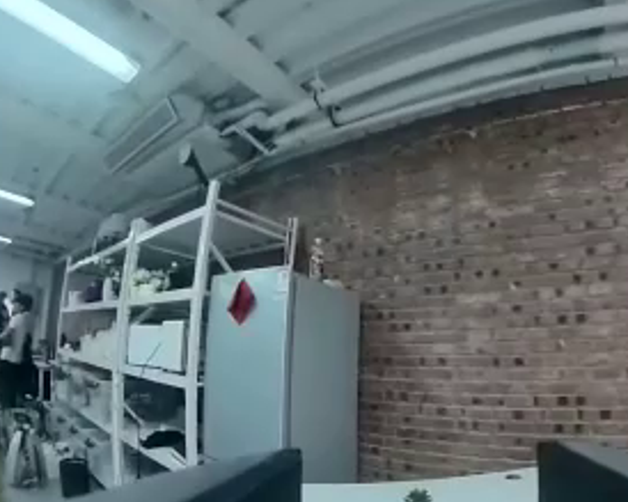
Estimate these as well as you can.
In camera coordinates, the surface at (212, 161) has a depth of 8.7 feet.
Of the surface at (491, 406) and the surface at (342, 294), the camera is closer to the surface at (491, 406).
The surface at (175, 179) appears at a camera distance of 10.2 feet.
Comparing the surface at (145, 381) with the surface at (322, 471), the object at greater depth is the surface at (145, 381).
In camera coordinates, the surface at (349, 182) has a depth of 6.7 feet.
A string stretched from the surface at (175, 179) to the surface at (491, 406) would measure 9.9 feet.
